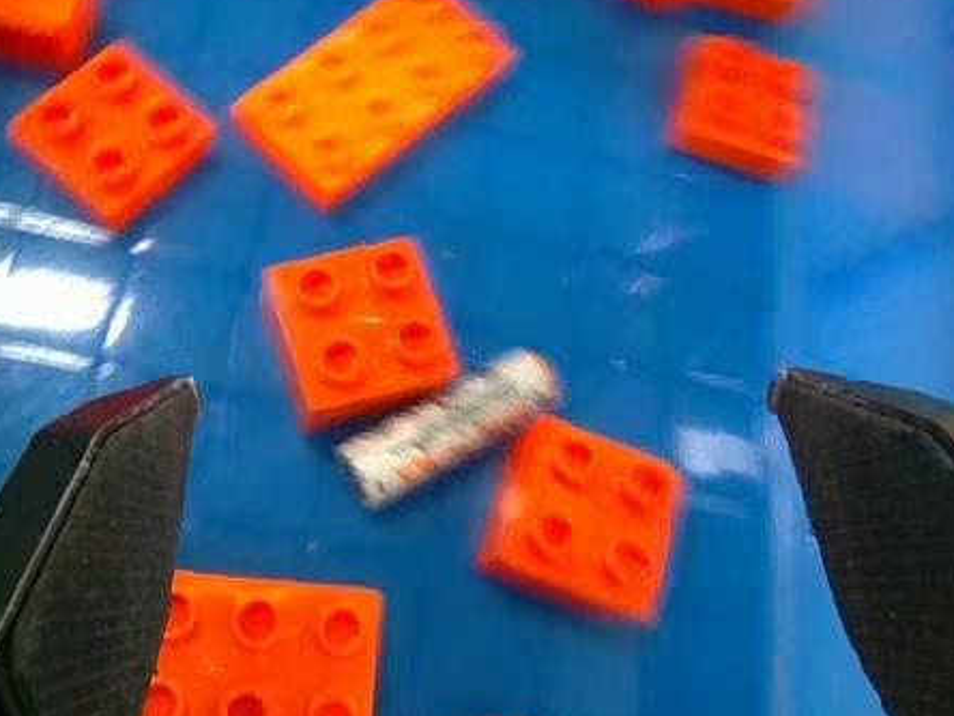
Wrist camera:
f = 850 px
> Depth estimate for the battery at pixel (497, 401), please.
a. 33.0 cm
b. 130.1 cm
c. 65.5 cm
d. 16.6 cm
d
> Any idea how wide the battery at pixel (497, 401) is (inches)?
0.5 in.
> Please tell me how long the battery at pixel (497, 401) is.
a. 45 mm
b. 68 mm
a
